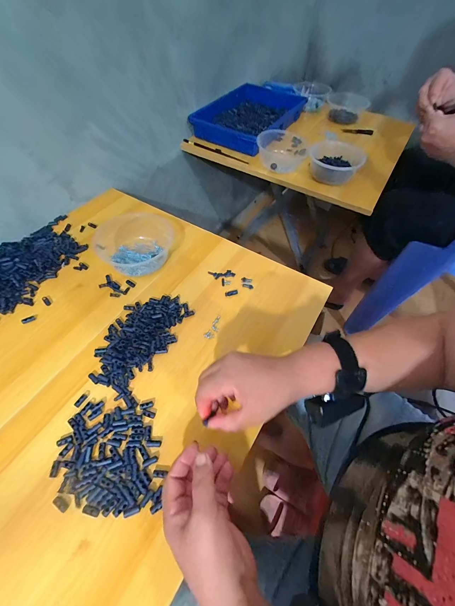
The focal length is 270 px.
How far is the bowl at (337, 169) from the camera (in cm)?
66.8
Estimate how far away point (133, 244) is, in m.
0.49
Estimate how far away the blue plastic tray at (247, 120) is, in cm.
78.4
